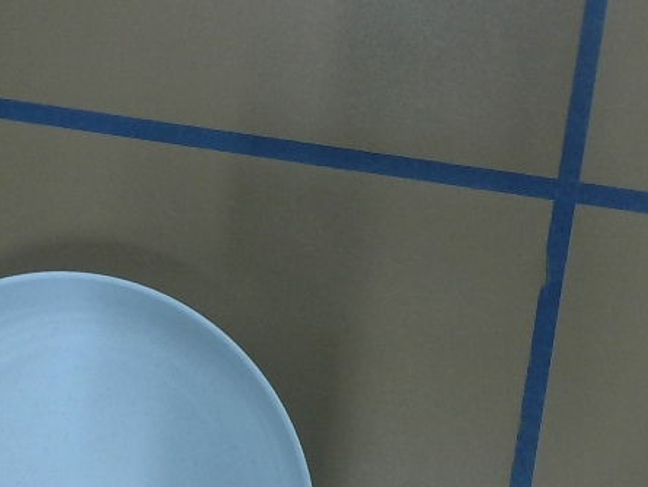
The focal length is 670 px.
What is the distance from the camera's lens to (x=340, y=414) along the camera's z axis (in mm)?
315

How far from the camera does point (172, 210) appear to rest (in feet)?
1.06

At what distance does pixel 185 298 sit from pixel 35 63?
0.14m

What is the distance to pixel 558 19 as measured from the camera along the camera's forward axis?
0.31 metres

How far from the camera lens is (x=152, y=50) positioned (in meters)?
0.33

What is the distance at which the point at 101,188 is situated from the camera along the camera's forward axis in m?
0.33

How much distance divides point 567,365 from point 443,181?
102 mm

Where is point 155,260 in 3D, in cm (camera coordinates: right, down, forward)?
(-8.1, 0.8, 32.3)

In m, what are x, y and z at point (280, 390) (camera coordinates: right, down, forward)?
(-0.021, 0.069, 0.318)

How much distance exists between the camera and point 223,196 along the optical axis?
32.2 cm

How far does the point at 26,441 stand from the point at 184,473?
7.6 centimetres

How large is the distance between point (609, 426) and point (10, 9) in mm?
347

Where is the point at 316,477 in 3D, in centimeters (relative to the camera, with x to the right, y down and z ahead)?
(-0.3, 11.0, 31.5)

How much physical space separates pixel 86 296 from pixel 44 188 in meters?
0.06

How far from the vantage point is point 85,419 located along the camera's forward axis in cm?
31.6

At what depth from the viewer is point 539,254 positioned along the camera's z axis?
31.2 cm

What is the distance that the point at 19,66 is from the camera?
1.082 feet

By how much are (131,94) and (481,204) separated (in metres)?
0.17
